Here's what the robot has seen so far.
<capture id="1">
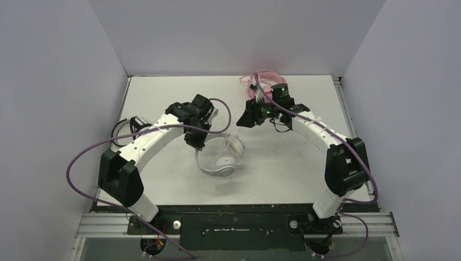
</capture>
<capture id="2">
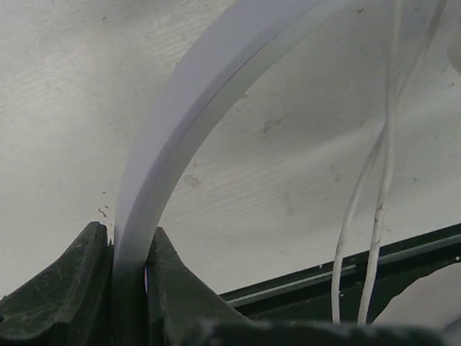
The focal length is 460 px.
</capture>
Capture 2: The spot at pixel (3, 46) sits 0.222 m from the camera.
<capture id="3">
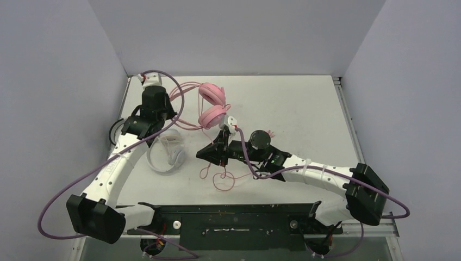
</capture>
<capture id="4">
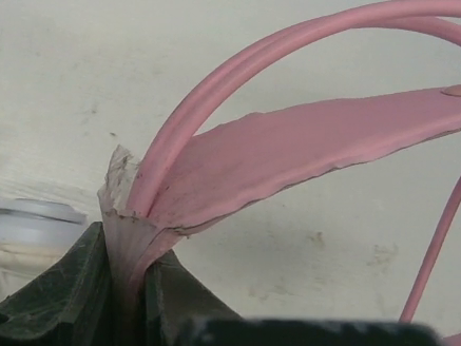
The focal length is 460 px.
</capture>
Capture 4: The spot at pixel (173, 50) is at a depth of 0.430 m.
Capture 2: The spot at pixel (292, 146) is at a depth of 0.290 m.
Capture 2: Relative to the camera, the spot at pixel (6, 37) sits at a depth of 0.220 m.
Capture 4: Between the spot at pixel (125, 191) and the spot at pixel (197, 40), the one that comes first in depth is the spot at pixel (125, 191).
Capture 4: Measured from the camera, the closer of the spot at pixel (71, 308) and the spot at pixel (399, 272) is the spot at pixel (71, 308).
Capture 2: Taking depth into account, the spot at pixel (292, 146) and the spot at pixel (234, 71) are 0.202 m apart.
